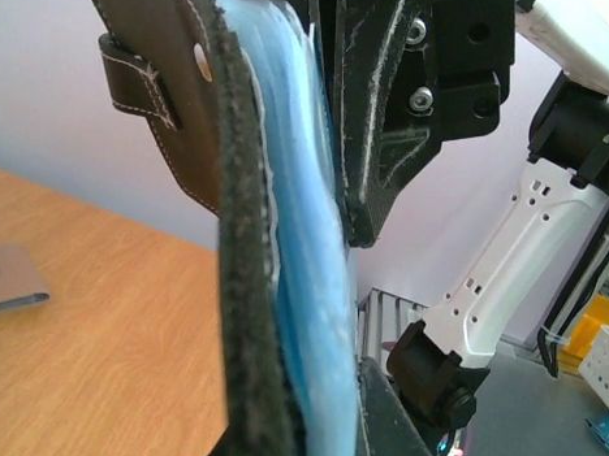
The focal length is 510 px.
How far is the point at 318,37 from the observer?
0.12 meters

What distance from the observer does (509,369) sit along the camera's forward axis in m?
0.75

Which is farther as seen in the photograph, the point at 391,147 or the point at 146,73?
the point at 391,147

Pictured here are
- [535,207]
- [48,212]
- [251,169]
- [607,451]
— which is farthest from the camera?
[48,212]

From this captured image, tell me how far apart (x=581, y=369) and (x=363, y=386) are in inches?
31.15

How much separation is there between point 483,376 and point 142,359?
349 mm

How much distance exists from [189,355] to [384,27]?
0.52 metres

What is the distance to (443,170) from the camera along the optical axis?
0.74 meters

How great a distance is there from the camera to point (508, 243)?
0.44 m

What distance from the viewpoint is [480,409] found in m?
0.65

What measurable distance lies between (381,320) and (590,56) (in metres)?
0.51

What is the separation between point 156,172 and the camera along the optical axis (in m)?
0.80

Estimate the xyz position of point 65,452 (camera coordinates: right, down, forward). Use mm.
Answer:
(-200, 188, 437)

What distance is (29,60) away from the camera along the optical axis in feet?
2.50

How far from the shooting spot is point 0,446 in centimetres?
42.4

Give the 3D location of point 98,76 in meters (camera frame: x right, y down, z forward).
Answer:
(-0.308, -0.228, 0.756)

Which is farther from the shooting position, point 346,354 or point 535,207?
point 535,207

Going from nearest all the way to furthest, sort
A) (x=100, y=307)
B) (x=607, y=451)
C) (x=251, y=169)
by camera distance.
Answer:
(x=251, y=169), (x=100, y=307), (x=607, y=451)

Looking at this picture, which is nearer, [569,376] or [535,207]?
[535,207]

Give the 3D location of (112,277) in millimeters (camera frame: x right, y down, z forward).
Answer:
(-245, 63, 659)

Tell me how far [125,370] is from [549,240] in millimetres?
427

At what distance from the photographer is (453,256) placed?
0.80 meters

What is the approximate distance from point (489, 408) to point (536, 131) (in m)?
0.39
